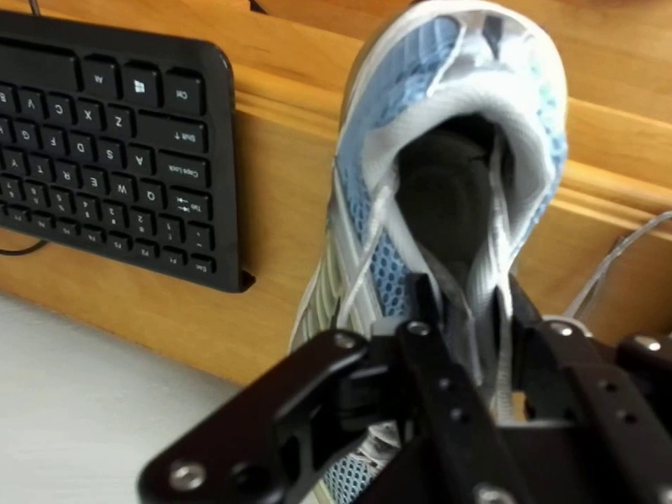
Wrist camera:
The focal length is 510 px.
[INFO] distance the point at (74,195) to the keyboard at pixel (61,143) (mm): 31
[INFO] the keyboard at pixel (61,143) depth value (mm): 287
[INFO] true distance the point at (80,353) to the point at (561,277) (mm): 360
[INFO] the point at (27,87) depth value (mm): 281
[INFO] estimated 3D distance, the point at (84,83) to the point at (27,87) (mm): 38
